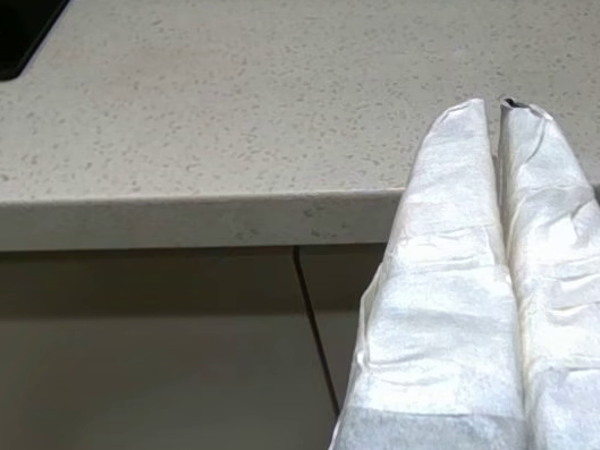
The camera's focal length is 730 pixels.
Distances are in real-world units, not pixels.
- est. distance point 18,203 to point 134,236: 6 centimetres.
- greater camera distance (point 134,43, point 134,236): Point 134,43.
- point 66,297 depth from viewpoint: 46 centimetres.
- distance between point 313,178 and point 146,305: 16 centimetres.
